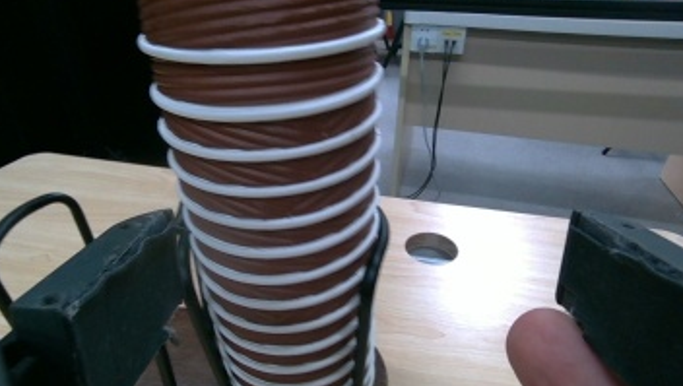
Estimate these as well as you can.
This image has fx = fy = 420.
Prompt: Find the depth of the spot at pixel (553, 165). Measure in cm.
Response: 202.5 cm

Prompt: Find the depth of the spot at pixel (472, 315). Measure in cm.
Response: 32.9 cm

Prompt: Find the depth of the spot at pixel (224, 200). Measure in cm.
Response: 15.2 cm

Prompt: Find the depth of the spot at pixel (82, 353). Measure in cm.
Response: 5.9 cm

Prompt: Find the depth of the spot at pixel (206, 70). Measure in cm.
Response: 12.8 cm

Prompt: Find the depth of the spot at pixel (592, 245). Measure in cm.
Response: 8.0 cm

